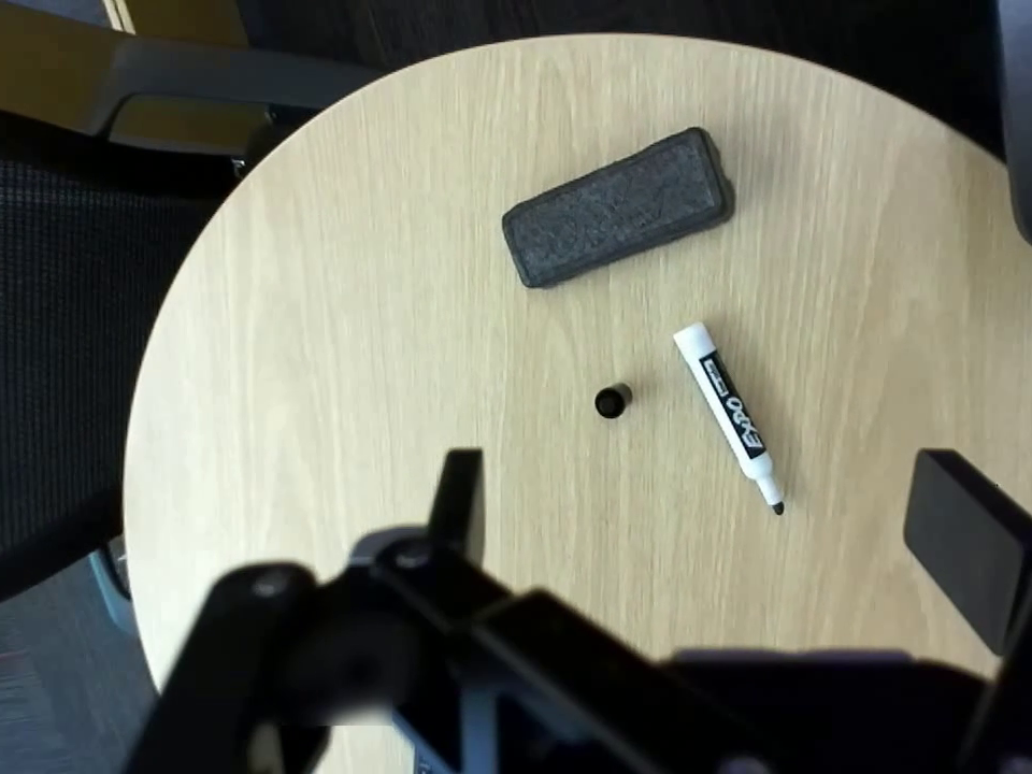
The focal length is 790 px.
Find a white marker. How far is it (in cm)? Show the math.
Position in the image: (722, 405)
Opposite edges: (686, 327), (780, 513)
Apparent span = √((780 - 686)² + (513 - 327)²) = 208 px
Actual span ≈ 12.0 cm
Depth = focal length · actual span / apparent span = 790 · 12.0 / 208 = 45.6 cm
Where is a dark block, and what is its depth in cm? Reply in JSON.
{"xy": [616, 209], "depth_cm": 44.0}
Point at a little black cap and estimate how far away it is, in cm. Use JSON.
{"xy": [613, 402], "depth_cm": 46.1}
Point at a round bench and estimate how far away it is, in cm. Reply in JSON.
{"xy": [303, 376], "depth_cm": 57.4}
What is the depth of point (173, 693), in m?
0.09
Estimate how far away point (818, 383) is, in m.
0.44
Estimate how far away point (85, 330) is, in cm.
72.3
